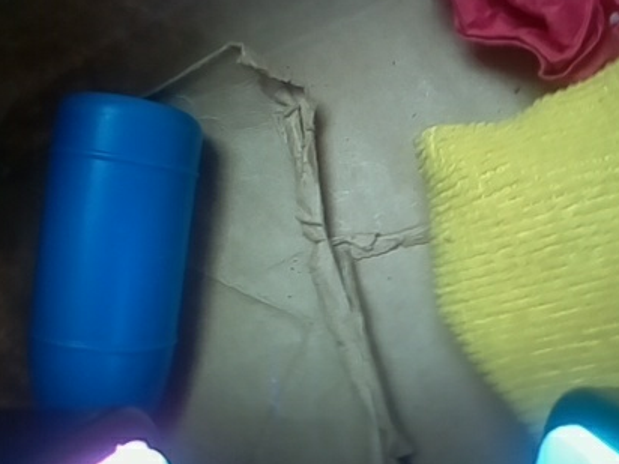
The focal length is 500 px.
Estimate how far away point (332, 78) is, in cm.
13.9
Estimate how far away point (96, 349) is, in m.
0.116
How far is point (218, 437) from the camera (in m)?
0.137
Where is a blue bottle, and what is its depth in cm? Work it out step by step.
Position in the image: (126, 152)
Edges: (40, 246), (186, 264)
Size in the image = √((186 - 40)² + (264 - 246)²) = 147 px
Actual size ≈ 3.6 cm
Distance from the camera = focal length × actual size / size in the image = 500 × 3.6 / 147 = 12.2 cm
